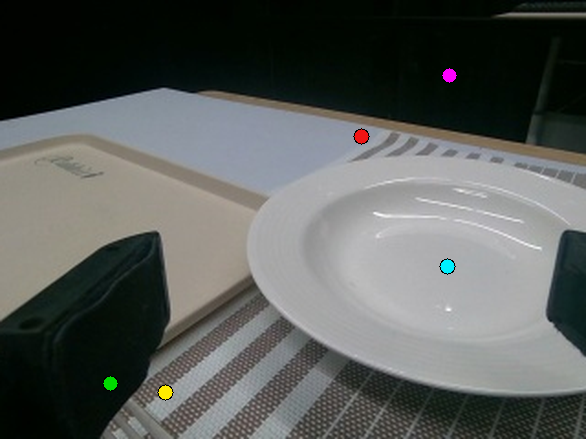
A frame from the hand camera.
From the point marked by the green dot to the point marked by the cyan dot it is 20 cm.
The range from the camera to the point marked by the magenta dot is 161 cm.
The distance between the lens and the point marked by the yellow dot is 17 cm.
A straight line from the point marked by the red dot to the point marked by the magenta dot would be 137 cm long.
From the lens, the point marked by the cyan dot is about 22 cm away.
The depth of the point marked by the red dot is 47 cm.
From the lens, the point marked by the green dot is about 7 cm away.
